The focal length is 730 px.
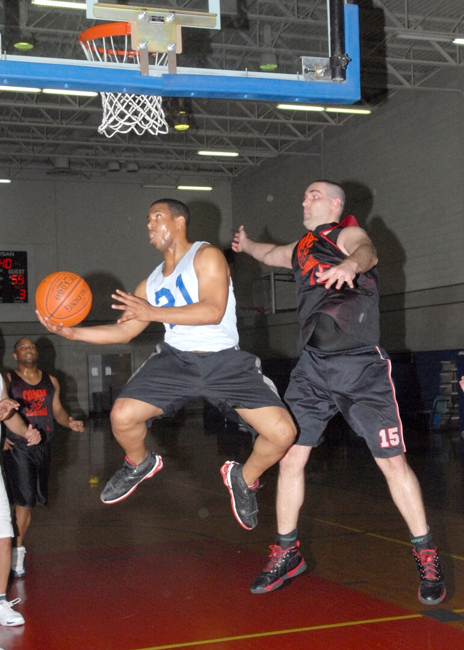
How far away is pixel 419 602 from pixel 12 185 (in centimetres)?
2068

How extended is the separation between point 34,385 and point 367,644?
387 centimetres

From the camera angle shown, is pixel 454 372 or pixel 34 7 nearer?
pixel 34 7

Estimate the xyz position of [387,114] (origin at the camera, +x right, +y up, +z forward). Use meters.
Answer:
(3.85, 5.22, 18.03)

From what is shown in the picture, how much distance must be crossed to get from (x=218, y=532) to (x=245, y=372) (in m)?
2.47

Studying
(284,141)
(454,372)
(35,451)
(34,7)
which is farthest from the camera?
(284,141)

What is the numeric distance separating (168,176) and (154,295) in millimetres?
20015

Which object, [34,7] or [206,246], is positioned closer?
[206,246]

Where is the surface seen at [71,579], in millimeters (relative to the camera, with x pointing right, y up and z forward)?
(-1108, -1760, 5031)

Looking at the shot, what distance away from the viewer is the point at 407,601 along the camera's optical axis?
4.36m

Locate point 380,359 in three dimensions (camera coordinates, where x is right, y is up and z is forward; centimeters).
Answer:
(90, -21, 439)

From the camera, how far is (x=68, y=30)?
19.8 ft

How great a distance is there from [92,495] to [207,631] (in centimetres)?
511

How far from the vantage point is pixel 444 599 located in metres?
4.31

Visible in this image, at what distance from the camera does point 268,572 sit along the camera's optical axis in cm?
450

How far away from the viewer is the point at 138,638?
3.82 m

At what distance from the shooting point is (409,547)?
570 cm

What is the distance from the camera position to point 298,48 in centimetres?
586

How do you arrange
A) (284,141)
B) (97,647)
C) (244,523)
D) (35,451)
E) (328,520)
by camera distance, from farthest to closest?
(284,141)
(328,520)
(35,451)
(244,523)
(97,647)

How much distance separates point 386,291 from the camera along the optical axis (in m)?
18.2

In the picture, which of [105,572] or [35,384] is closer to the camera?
[105,572]

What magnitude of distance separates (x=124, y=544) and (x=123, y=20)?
159 inches

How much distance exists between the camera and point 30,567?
5.43 meters
